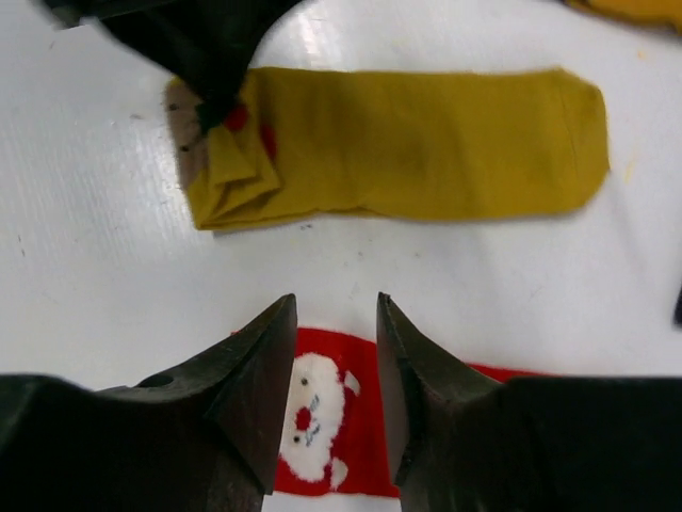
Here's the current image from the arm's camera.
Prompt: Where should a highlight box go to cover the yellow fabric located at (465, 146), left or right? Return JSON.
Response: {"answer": "right"}

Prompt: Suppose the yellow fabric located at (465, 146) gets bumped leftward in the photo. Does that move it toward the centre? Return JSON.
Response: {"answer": "yes"}

